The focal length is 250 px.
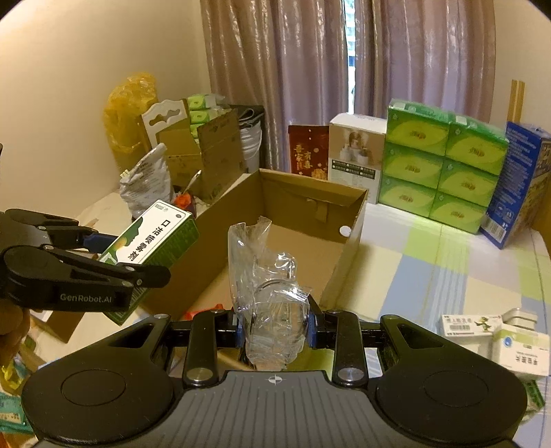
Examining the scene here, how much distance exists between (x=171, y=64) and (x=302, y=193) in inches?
64.64

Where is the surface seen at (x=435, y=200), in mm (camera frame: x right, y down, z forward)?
(358, -84, 485)

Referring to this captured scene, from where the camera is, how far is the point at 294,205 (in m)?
0.481

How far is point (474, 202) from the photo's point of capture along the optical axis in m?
0.424

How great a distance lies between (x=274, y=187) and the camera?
1.570ft

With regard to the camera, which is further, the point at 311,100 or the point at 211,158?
the point at 311,100

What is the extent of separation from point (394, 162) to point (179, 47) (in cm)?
173.9

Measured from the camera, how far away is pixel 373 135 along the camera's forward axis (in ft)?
1.568

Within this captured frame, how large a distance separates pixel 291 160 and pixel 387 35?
107.1cm

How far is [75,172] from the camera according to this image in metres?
1.117

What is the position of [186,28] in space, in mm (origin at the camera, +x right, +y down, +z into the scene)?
(-634, -1517, 1315)

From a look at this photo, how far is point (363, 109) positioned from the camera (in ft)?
4.045

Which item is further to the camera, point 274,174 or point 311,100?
point 311,100

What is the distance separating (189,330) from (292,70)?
1.611 meters

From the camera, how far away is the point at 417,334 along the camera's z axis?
0.240 feet

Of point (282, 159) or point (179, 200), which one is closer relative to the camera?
point (179, 200)

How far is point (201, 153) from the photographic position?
106.1 cm
